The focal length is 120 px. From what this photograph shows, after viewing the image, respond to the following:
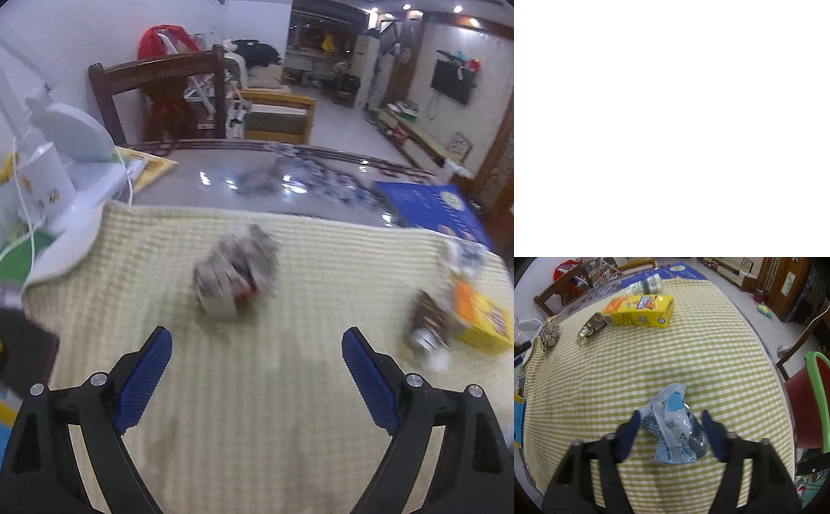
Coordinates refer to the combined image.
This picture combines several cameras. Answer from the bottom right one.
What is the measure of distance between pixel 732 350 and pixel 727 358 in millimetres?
19

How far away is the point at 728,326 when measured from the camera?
0.19 m

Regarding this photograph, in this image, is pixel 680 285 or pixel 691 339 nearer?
pixel 691 339

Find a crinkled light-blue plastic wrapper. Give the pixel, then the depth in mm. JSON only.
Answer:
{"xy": [672, 431], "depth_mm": 103}

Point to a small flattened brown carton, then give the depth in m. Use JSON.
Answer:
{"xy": [593, 326], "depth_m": 0.185}

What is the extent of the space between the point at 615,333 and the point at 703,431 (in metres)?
0.21

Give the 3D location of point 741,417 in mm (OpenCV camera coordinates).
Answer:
(91, 46, 132)

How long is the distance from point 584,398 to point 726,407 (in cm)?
20.9

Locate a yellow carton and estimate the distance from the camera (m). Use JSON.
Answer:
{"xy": [642, 310], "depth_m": 0.164}

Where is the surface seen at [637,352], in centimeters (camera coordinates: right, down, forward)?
(-5.2, -4.4, 17.8)

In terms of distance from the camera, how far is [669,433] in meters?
0.10

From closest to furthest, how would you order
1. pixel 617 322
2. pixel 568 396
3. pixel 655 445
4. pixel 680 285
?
pixel 655 445 < pixel 568 396 < pixel 617 322 < pixel 680 285

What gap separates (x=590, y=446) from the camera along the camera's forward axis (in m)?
0.06

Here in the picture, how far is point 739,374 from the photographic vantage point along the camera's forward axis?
15.2 cm

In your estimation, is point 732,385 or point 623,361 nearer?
point 732,385

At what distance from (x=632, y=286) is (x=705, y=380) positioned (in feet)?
0.82

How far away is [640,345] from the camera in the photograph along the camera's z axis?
182 mm

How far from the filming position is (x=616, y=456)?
0.06m

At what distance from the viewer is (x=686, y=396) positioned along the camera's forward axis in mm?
148

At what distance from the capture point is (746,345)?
0.554 feet

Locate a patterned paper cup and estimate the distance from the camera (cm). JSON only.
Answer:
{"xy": [645, 284], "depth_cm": 19.9}

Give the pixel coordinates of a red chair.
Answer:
[806, 407]
